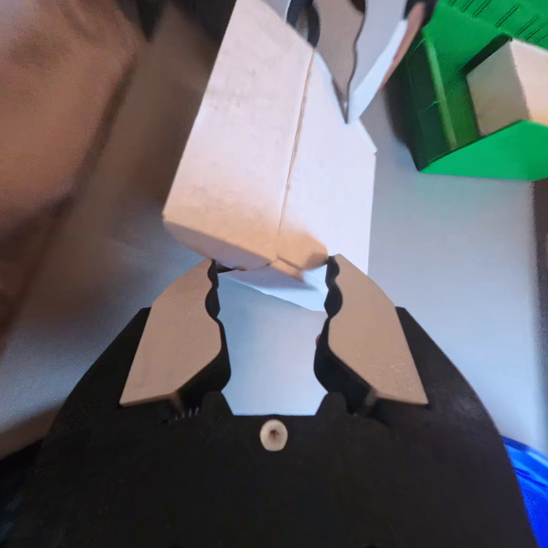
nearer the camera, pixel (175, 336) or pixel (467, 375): pixel (175, 336)
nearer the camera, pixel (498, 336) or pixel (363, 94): pixel (363, 94)
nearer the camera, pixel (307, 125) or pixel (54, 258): pixel (307, 125)
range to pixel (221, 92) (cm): 11.1
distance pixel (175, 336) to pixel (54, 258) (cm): 15.8
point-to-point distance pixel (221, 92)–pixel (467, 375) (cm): 36.6
